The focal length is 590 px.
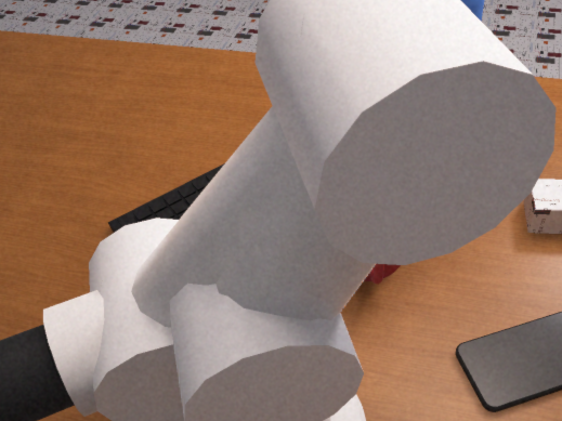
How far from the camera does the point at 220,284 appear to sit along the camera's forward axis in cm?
31.2

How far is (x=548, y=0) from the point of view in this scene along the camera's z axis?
7.955ft

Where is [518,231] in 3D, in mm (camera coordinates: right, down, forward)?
(257, 22, 622)

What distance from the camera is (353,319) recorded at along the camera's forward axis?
56.8cm

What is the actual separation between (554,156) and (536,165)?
0.52 m

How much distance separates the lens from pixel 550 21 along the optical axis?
231.3 centimetres

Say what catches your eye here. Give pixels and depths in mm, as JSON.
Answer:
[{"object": "phone", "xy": [540, 357], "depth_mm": 505}]

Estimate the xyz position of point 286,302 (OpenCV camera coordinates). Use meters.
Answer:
(0.003, 0.046, 0.290)

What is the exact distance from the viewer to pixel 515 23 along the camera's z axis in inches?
91.64

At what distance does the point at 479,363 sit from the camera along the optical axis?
509 mm

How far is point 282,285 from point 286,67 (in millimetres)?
102

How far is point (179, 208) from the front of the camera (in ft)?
2.24

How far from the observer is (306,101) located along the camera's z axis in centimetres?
22.9

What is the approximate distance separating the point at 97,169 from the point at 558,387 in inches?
23.22
